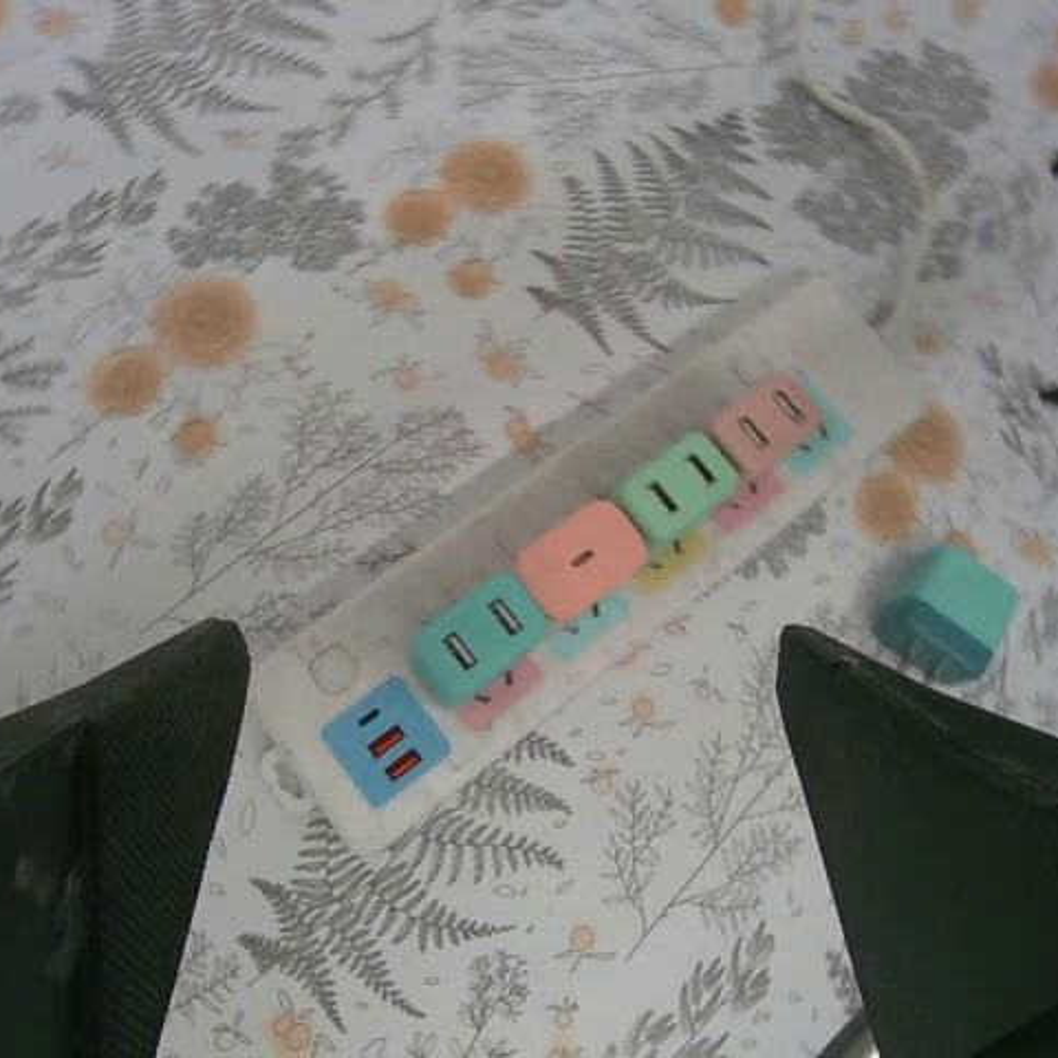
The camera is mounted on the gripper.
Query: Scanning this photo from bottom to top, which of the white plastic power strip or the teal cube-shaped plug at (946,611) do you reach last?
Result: the white plastic power strip
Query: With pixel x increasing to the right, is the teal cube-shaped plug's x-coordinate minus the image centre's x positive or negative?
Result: positive
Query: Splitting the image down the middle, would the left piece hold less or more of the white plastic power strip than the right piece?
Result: less
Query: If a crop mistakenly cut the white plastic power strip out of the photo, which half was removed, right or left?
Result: right
